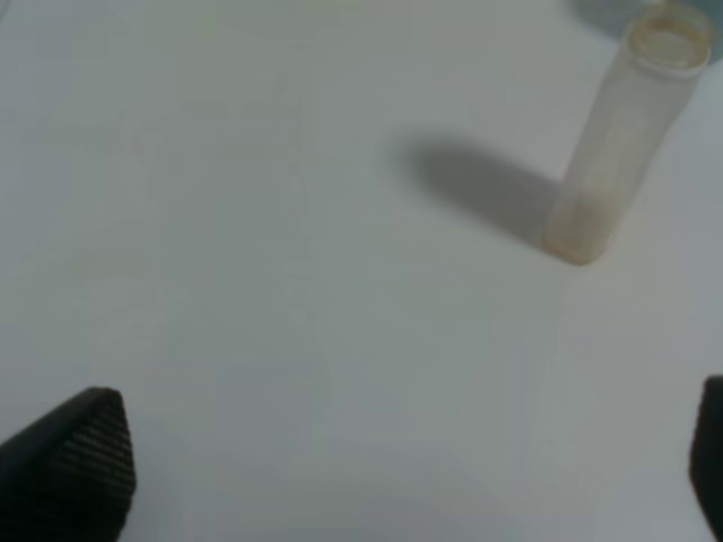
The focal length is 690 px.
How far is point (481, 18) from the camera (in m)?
0.499
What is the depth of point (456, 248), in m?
0.390
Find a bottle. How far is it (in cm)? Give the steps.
Location: (659, 64)
Edge pixels: (590, 114), (657, 147)
Span in pixels = sqrt((657 - 590)^2 + (147 - 114)^2) = 75 px
Physical span ≈ 3.4 cm
Depth = focal length * physical span / span in pixels = 690 * 3.4 / 75 = 31.3 cm
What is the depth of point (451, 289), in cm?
37.5
